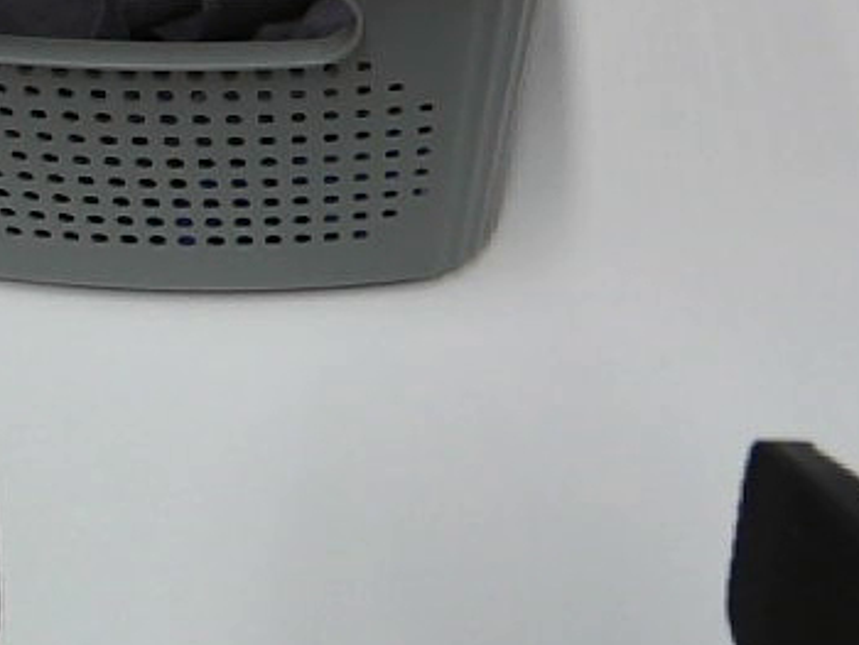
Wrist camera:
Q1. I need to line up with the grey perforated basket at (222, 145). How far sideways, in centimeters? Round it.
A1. Looks like 4 centimeters left.

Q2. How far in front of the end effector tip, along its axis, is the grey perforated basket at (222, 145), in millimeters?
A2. The grey perforated basket at (222, 145) is 271 millimeters ahead.

